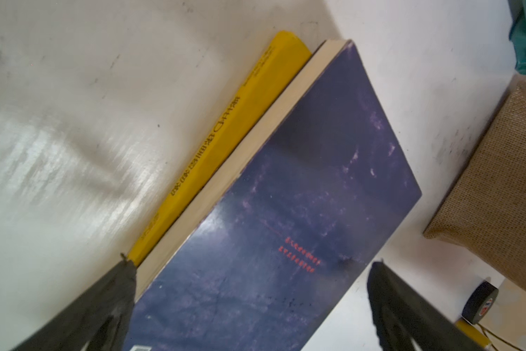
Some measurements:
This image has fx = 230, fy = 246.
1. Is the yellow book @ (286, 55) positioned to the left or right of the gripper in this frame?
right
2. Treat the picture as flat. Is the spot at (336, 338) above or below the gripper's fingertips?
below
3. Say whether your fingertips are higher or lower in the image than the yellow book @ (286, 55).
lower
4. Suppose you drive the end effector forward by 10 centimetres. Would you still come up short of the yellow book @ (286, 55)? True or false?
false
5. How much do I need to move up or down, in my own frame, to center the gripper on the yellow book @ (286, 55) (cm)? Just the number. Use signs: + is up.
7.1
